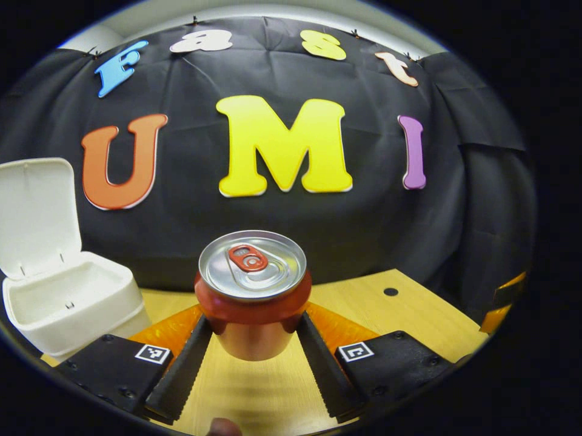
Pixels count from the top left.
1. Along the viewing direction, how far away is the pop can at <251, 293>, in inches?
Approx. 3.2 inches
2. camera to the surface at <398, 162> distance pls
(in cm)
Approx. 54.1 centimetres
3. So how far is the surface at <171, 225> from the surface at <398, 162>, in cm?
Approx. 70.7 centimetres
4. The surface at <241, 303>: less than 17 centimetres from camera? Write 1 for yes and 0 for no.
1
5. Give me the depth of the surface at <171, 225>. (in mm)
Approx. 427 millimetres
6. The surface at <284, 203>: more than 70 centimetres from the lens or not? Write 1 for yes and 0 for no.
0
